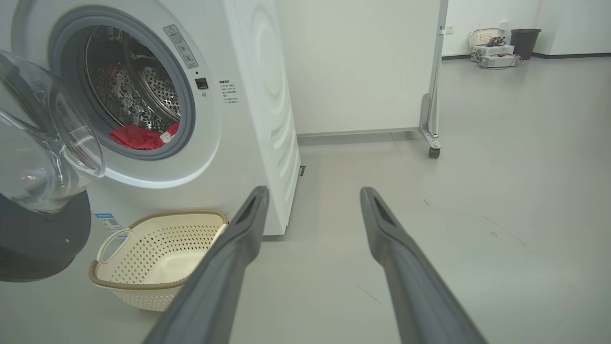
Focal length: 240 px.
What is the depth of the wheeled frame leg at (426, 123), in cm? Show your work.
Physical size: about 25.6 cm
Endpoints: (422, 100), (433, 158)
Apparent size = sqrt((433 - 422)^2 + (158 - 100)^2) = 59 px
Distance from the camera = focal length * physical size / apparent size = 240 * 25.6 / 59 = 104.1 cm
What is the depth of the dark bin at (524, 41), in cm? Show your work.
Physical size: about 25.7 cm
Endpoints: (523, 59), (526, 29)
Apparent size = sqrt((526 - 523)^2 + (59 - 29)^2) = 30 px
Distance from the camera = focal length * physical size / apparent size = 240 * 25.7 / 30 = 205.6 cm
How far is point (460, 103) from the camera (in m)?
1.456
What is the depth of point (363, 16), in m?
0.831
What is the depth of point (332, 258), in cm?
64.0
